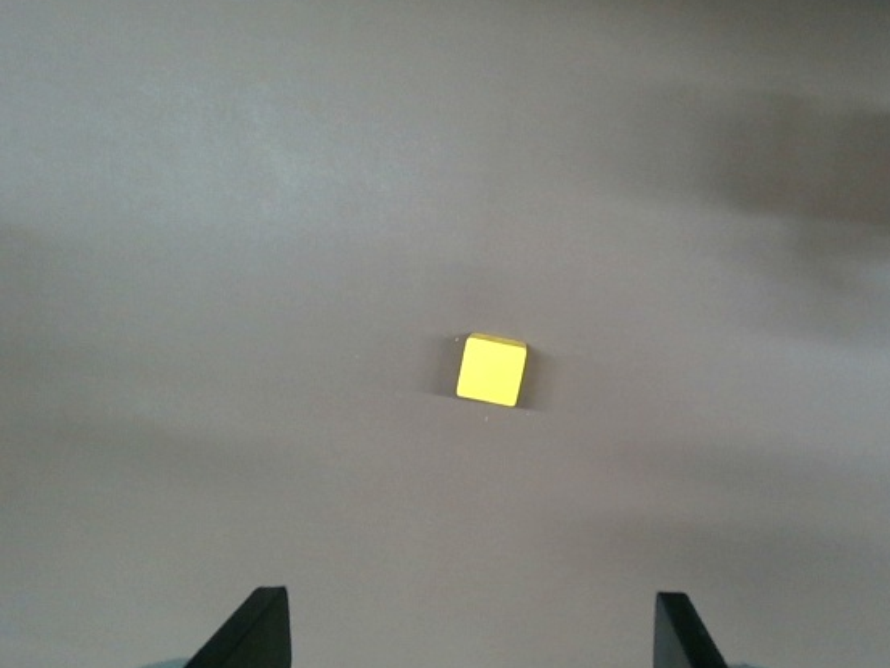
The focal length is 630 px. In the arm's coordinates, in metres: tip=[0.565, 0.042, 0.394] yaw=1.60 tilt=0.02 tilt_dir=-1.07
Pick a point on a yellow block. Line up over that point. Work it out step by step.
Yellow block: pixel (491, 371)
Where the gripper would land: (509, 400)
Error right in the picture ≈ -0.014 m
Error up in the picture ≈ 0.024 m
Picture right, in the arm's axes = (cos(yaw), sin(yaw)) = (cos(1.60), sin(1.60)) = (-0.029, 1.000)
Picture up, in the arm's axes = (-sin(yaw), cos(yaw)) = (-1.000, -0.029)
Move = error right × picture right + error up × picture up = -0.014 × (-0.029, 1.000) + 0.024 × (-1.000, -0.029) = (-0.024, -0.015) m
New position = tip + move = (0.565, 0.042) + (-0.024, -0.015) = (0.541, 0.027) m
Distance to move = √((-0.024)² + (-0.015)²) = 0.028 m
Lined up to begin with (within 0.02 m)? 0.028 ≥ 0.02, so no
